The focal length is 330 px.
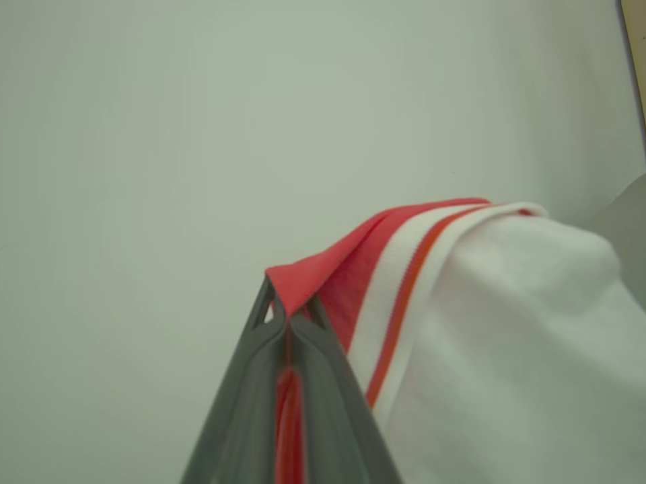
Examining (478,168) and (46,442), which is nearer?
(46,442)

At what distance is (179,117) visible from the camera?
24.43 inches

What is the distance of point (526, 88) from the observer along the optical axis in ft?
3.575

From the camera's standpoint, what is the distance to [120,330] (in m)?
0.564

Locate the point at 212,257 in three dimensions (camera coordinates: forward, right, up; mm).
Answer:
(648, -224, -32)

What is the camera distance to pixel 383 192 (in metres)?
0.837

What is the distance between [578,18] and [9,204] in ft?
5.854

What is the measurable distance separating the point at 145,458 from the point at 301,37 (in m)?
0.937

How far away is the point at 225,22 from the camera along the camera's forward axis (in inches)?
26.05

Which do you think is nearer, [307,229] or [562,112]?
[307,229]

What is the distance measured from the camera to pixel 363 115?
31.96 inches

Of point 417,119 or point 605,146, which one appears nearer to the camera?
point 417,119

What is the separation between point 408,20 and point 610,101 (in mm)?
995

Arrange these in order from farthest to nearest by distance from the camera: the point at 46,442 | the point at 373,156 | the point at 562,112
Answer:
the point at 562,112 > the point at 373,156 > the point at 46,442

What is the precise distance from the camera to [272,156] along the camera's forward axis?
707 mm

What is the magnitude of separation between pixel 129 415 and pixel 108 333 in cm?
16.2

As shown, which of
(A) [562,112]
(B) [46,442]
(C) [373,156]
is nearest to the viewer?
(B) [46,442]

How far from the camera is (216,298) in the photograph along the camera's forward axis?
0.649m

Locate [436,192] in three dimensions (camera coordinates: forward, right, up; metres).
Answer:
(0.912, 0.303, 0.132)

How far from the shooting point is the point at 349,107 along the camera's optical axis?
0.794 metres

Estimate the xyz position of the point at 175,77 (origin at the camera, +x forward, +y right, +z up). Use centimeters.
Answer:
(61.8, -28.7, 32.1)

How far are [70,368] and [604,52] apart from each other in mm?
1934

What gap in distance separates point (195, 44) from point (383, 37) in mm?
463
